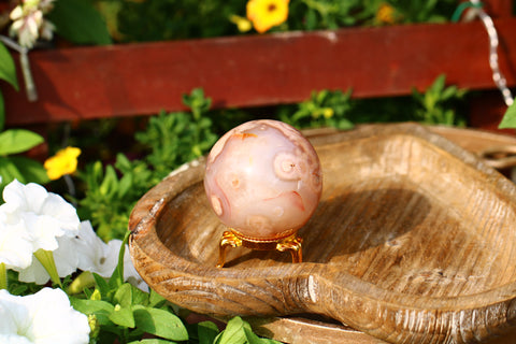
depth of the gold metal stand at (x=260, y=245)
Close to 47.2 centimetres.

In the actual world, the white petunia flower at (x=104, y=256) is how far from the pink agate sphere at (x=263, y=180)?
It comes to 12.8 centimetres.

Where along the depth axis is the pink agate sphere at (x=263, y=180), counting from the camera?
Estimated at 44.6 centimetres.

Say which is more distant from the camera: pixel (x=38, y=60) or pixel (x=457, y=243).
Farther: pixel (x=38, y=60)

Distance between pixel (x=390, y=187) and the gold metal stand at (x=260, y=245) please
It's about 12.1 centimetres.

Depth estimate for pixel (x=390, y=187), please.
Close to 55.4 centimetres.

